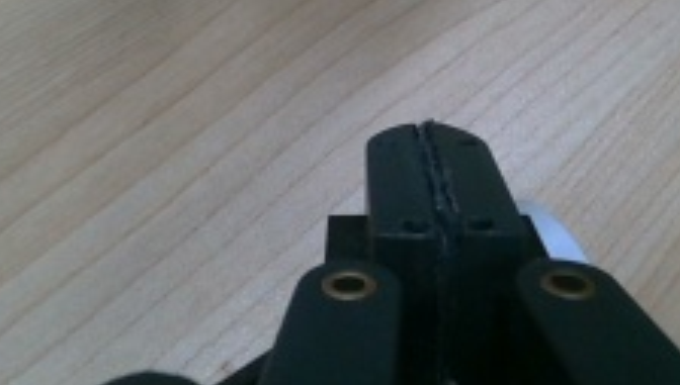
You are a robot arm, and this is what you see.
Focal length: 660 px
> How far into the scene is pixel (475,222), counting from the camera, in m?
0.081
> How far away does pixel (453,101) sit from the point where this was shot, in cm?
15.3
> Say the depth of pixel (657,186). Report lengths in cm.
14.4
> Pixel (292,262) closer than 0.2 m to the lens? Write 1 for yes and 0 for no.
1
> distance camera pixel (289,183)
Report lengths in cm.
14.7
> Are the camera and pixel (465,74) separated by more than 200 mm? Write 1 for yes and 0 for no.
0
